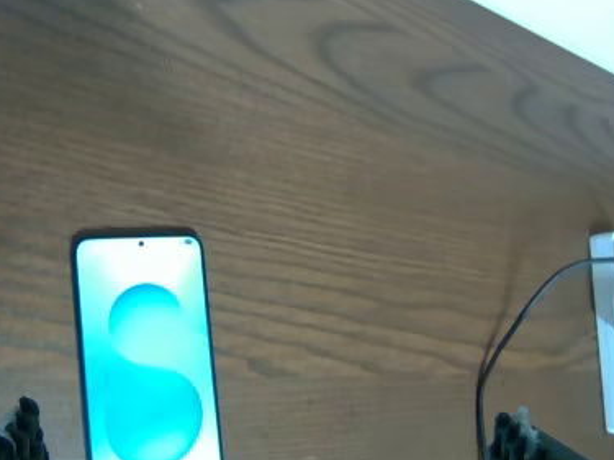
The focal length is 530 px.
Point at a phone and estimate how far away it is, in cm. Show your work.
Pixel: (139, 269)
Endpoints: (81, 383), (213, 371)
Size in pixels = √((213 − 81)² + (383 − 371)²) = 133 px
True size ≈ 7.4 cm
Distance from the camera = focal length × true size ÷ size in pixels = 530 × 7.4 ÷ 133 = 29.5 cm
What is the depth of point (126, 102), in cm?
31.5
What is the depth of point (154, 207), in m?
0.316
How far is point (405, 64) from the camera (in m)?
0.446
